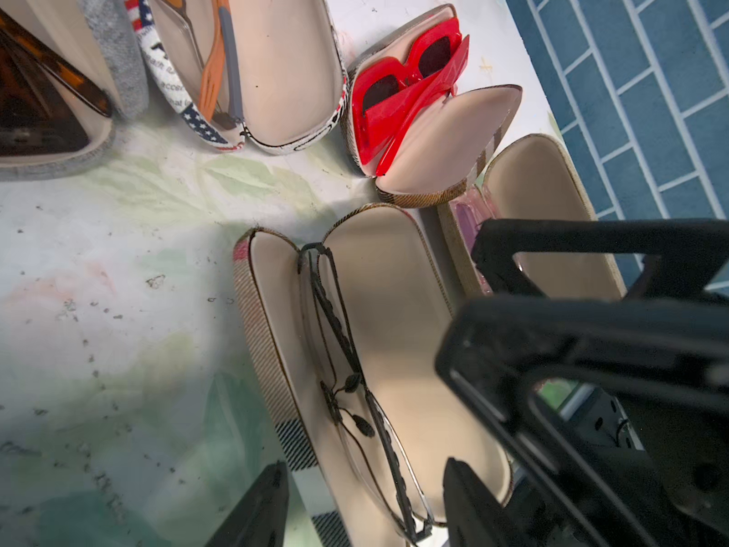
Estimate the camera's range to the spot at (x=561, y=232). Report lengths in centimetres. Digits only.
10.2
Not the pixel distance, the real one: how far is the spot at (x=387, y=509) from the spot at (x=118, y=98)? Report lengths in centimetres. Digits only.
17.8
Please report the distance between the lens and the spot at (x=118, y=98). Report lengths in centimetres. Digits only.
11.1
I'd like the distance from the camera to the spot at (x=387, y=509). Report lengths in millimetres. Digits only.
123
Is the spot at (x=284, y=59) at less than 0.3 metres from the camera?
yep
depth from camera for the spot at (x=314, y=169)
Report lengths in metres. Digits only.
0.195
